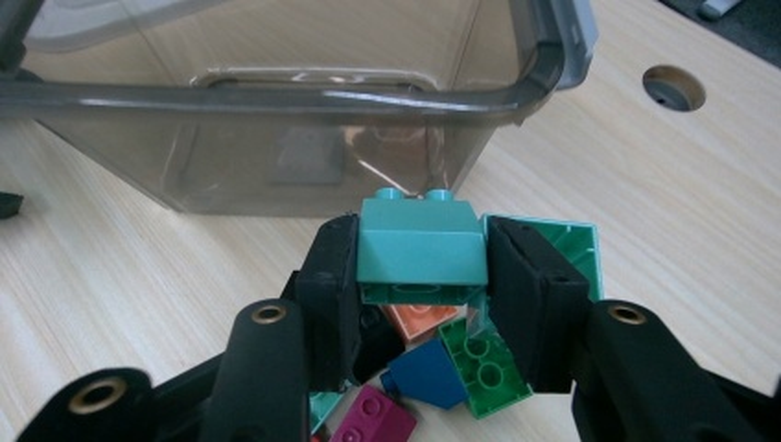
(1) Dragging both straight at the camera, does the blue block @ (420, 378) reach it before the green block @ (420, 240)?
(A) yes (B) no
Solution: B
(2) Stretching a string straight from the camera to each, which of the blue block @ (420, 378) or the green block @ (420, 240) needs less string?
(A) the green block (B) the blue block
Solution: A
